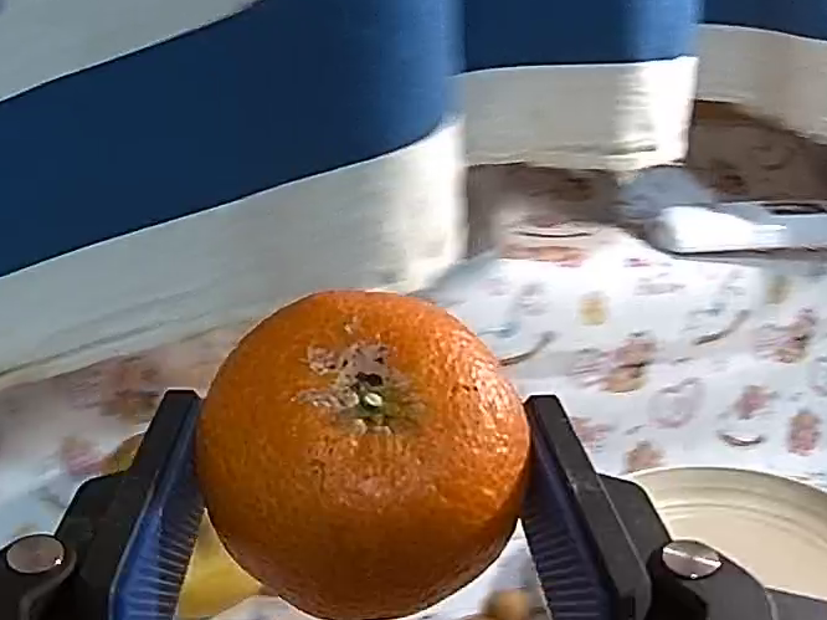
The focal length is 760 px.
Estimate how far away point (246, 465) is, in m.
0.097
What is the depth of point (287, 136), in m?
0.247
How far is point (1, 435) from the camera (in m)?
0.345
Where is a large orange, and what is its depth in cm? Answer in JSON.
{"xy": [360, 428], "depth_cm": 9.5}
